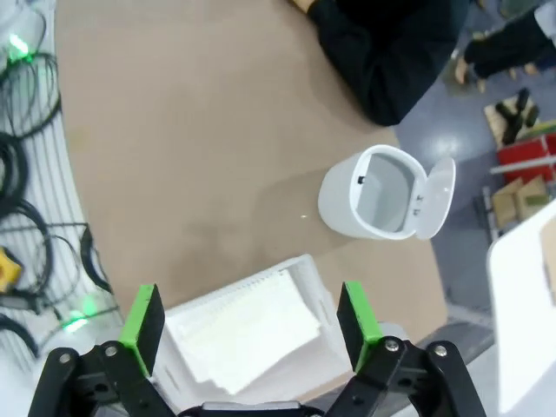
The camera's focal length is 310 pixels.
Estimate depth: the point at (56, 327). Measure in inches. 21.9 inches.
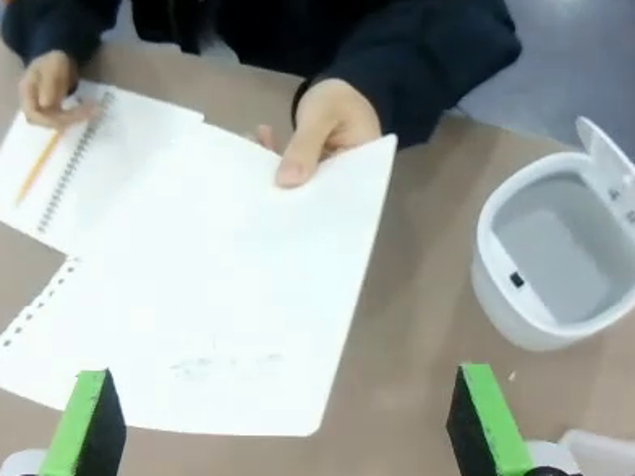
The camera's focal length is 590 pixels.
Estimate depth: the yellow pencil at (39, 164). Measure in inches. 27.4 inches.
